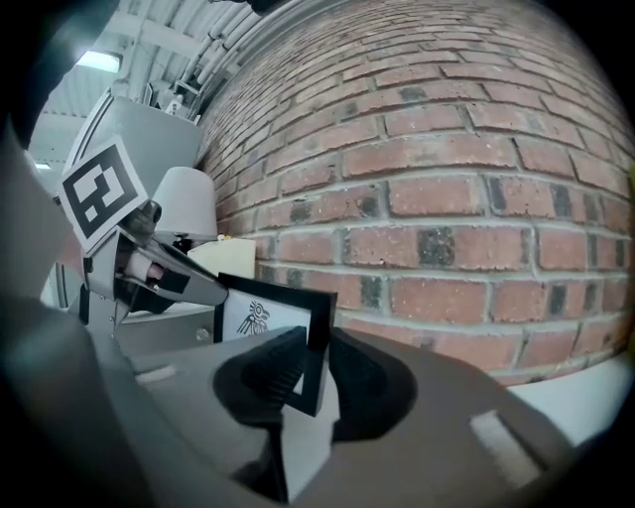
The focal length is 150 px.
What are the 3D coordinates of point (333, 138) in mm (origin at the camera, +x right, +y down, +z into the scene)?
(23, -184, 205)

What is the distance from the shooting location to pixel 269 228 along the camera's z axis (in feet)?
0.897

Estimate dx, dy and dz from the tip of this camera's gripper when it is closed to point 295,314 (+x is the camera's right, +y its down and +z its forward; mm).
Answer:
(-13, -4, 10)

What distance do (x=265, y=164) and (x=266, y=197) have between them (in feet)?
0.289

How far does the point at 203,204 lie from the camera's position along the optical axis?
0.991 ft

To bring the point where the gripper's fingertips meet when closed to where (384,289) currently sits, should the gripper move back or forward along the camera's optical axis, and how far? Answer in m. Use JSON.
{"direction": "forward", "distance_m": 0.058}

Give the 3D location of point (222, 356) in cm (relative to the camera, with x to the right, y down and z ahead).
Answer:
(-4.5, 4.8, 5.5)

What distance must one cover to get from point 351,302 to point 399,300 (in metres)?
0.059

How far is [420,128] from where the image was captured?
0.453 feet

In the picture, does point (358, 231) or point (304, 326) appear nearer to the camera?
point (304, 326)

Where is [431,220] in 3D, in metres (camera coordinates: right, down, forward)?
(0.121, -0.036, 0.139)

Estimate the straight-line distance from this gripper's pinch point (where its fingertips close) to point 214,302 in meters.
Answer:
0.108

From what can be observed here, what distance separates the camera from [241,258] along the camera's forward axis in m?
0.243

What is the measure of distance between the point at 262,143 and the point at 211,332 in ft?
1.354

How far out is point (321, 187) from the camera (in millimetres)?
214

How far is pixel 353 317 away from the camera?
0.182 metres

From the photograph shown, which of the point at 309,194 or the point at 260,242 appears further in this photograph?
the point at 260,242

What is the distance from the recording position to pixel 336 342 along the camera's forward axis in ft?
0.308

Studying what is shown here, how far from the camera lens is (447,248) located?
0.425 feet

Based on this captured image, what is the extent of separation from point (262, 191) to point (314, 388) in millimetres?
330

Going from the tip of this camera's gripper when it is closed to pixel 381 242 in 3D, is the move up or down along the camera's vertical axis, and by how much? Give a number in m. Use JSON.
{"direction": "up", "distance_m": 0.066}

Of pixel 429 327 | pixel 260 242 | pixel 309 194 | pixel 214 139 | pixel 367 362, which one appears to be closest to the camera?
pixel 367 362

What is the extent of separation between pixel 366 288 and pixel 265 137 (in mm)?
400

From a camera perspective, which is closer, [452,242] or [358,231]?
[452,242]

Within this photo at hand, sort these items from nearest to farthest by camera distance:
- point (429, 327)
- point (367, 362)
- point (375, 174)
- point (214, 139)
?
point (367, 362) → point (429, 327) → point (375, 174) → point (214, 139)

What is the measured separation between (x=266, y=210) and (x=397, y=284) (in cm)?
25.8

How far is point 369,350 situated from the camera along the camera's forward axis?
7.0cm
